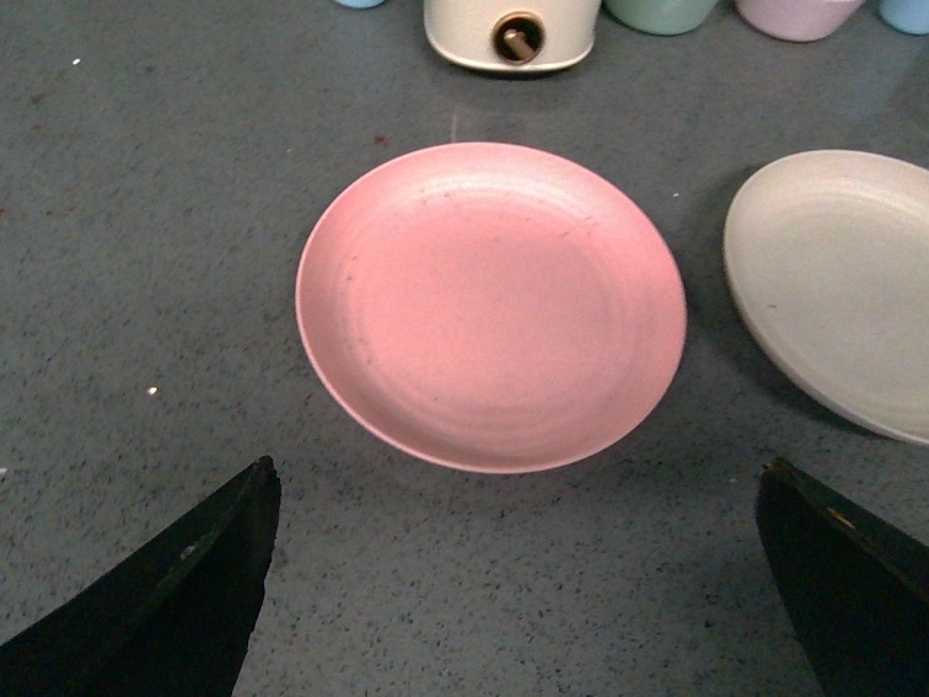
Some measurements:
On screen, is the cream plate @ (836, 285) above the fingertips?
Yes.
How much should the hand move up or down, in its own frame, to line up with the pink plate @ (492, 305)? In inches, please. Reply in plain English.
For the arm to point straight at the pink plate @ (492, 305), its up/down shift in the tool frame is 3 in down.
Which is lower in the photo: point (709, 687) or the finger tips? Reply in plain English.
In the photo, point (709, 687) appears lower than the finger tips.
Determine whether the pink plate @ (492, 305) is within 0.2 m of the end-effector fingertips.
No
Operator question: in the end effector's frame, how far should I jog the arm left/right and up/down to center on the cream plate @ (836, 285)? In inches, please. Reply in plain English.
In the gripper frame, pointing the fingers straight at the cream plate @ (836, 285) calls for a shift of 9 in right and 3 in down.
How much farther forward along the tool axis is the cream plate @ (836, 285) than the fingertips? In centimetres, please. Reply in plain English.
Depth-wise, along the approach, the cream plate @ (836, 285) lies in front of the fingers by 27 cm.
